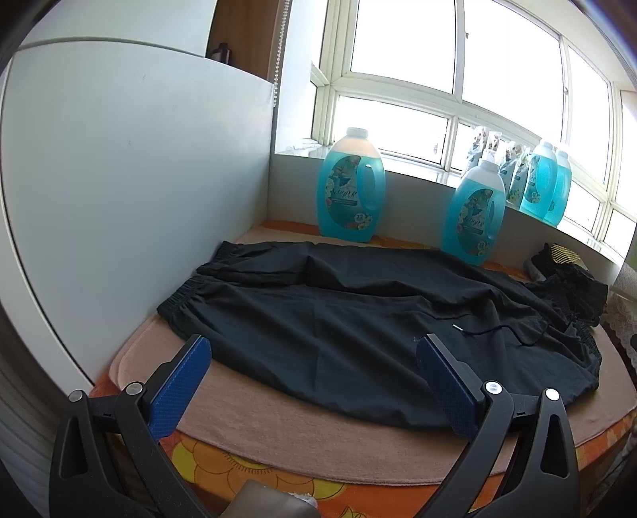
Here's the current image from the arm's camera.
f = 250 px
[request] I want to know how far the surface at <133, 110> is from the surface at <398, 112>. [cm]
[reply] 124.2 cm.
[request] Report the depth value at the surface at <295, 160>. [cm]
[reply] 58.8 cm.
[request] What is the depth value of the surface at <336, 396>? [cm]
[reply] 22.2 cm.
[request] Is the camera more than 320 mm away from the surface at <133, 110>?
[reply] No.
